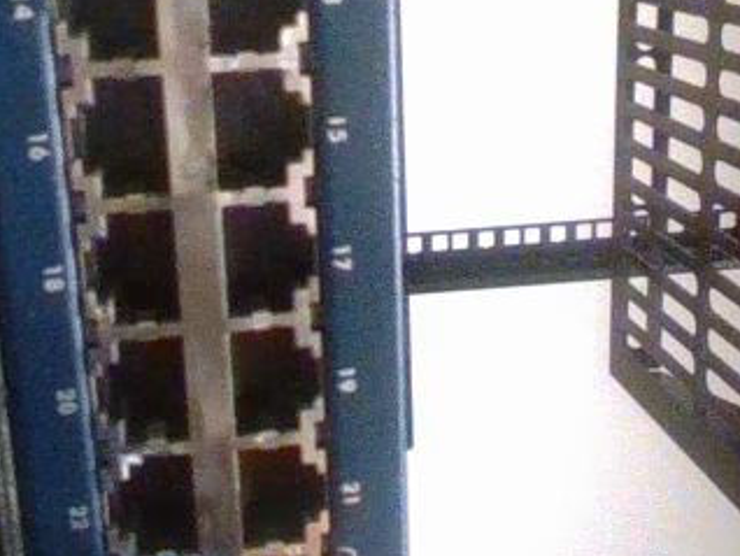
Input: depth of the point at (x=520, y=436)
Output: Maybe 294.8 centimeters.
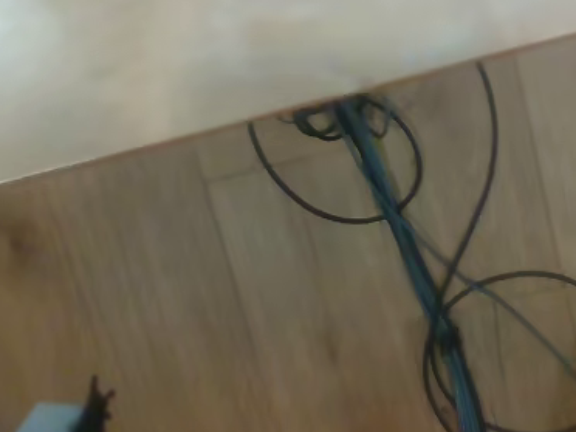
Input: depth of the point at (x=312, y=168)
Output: Maybe 38.9 centimeters.
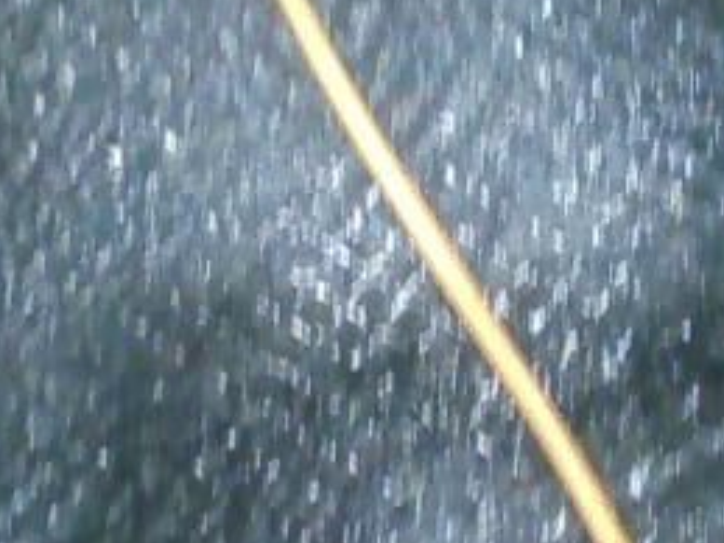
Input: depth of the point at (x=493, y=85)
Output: Maybe 35.9 centimeters.
